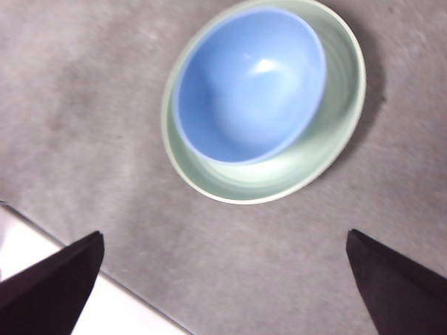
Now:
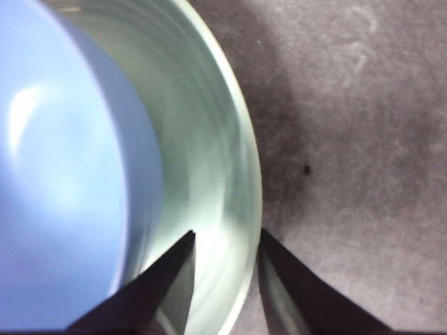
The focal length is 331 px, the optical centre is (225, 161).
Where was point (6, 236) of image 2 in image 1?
[216, 127]
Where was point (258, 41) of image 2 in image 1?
[368, 43]
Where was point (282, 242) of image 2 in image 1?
[366, 133]
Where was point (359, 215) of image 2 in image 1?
[408, 119]
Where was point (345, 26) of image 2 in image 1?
[410, 39]
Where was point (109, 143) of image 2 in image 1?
[280, 88]
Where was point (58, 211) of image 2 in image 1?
[244, 119]
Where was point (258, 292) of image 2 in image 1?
[348, 159]
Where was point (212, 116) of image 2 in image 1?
[338, 77]
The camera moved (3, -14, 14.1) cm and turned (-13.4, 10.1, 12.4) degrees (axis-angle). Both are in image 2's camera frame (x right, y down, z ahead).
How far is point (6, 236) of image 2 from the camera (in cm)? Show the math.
In image 1: (216, 127)
Lens distortion: small
With the camera's turn undone = (216, 127) rotated by (13.4, -10.1, -12.4) degrees = (138, 54)
Disparity in y = 54 - 236 = -182 px
Pixels from centre = 54 - 161 = -107 px
Depth = (focal length × move down - pixels from centre × move ahead) / disparity = (331 × (-14) - (-107) × 14.1) / (-182) = (-4634 - (-1508.7)) / (-182) = -3125.3 / (-182) = 17.2 cm
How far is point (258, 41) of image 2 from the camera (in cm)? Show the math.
In image 1: (368, 43)
Lens distortion: small
With the camera's turn undone = (368, 43) rotated by (13.4, -10.1, -12.4) degrees = (278, -69)
Disparity in y = -69 - 41 = -110 px
Pixels from centre = -69 - 161 = -230 px
Depth = (focal length × move down - pixels from centre × move ahead) / disparity = (331 × (-14) - (-230) × 14.1) / (-110) = (-4634 - (-3243)) / (-110) = -1391 / (-110) = 12.6 cm
